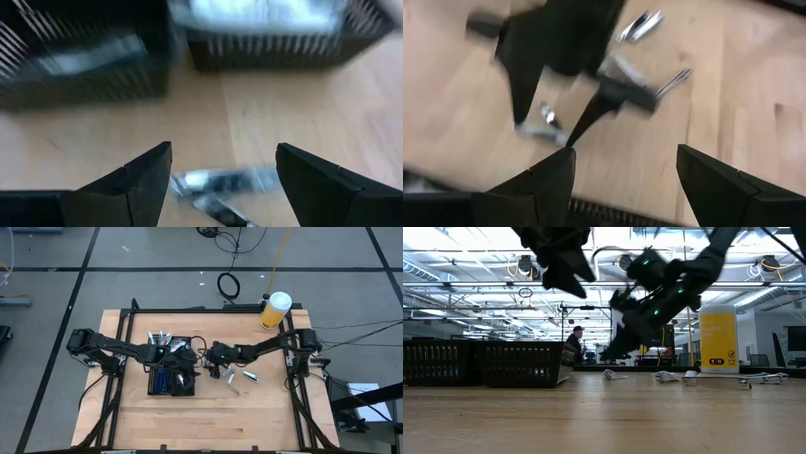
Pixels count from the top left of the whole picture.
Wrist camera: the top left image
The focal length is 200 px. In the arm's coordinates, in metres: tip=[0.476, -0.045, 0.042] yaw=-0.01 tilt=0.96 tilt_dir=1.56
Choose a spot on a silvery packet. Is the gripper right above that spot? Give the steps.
Silvery packet: pixel (221, 182)
Going straight down, the gripper lands at: (217, 171)
Gap right in the image ≈ 0.002 m
Gap up in the image ≈ -0.007 m
Image right, in the arm's axes = (cos(yaw), sin(yaw)) = (cos(-0.01), sin(-0.01)) = (1.000, -0.010)
Image up, in the arm's axes = (-sin(yaw), cos(yaw)) = (0.010, 1.000)
Move = gap right * image right + gap up * image up = 0.002 * (1.000, -0.010) + (-0.007) * (0.010, 1.000) = (0.002, -0.007) m
Goal = tip + move = (0.476, -0.045) + (0.002, -0.007) = (0.478, -0.052) m
Length of the move = sqrt(0.002^2 + (-0.007)^2) = 0.007 m
Lined up (within 0.02 m)? 0.007 < 0.02, so yes
